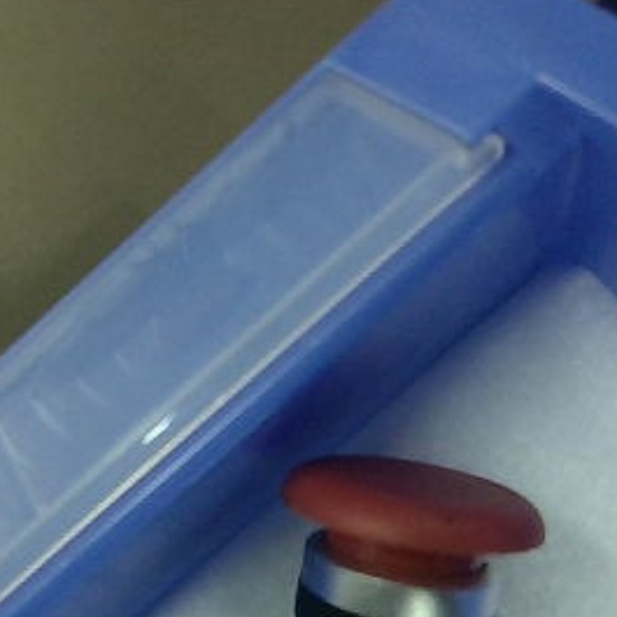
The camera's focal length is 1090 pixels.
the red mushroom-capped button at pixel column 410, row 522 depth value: 15.2 centimeters
